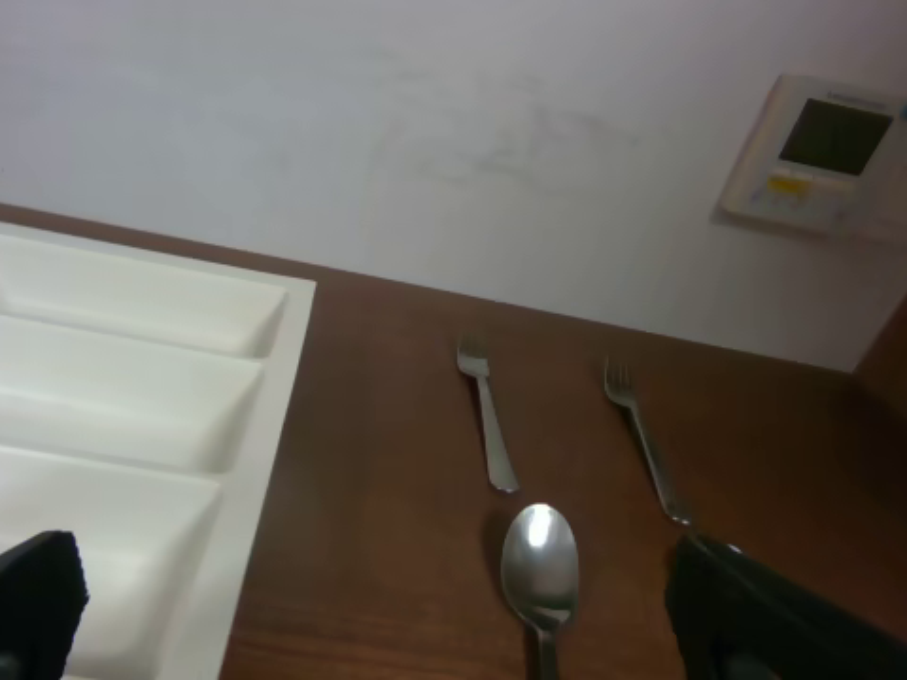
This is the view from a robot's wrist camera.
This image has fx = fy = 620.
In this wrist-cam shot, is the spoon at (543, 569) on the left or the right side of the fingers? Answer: right
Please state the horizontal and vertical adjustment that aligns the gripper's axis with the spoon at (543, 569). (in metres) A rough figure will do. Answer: 0.09 m to the right / 0.16 m down
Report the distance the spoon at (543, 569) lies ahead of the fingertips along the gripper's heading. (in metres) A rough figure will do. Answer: 0.16 m
